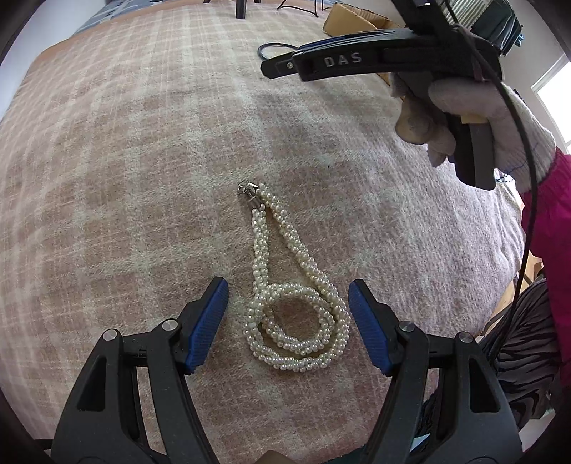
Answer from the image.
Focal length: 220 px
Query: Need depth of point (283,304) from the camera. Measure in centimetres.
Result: About 12.0 cm.
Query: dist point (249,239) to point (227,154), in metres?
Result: About 0.061 m.
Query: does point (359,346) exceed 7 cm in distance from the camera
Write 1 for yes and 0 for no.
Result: 1
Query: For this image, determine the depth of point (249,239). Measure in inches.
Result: About 5.0 in.
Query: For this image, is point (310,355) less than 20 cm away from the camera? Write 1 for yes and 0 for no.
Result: 1
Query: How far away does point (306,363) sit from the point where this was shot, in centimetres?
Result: About 10.9 cm.
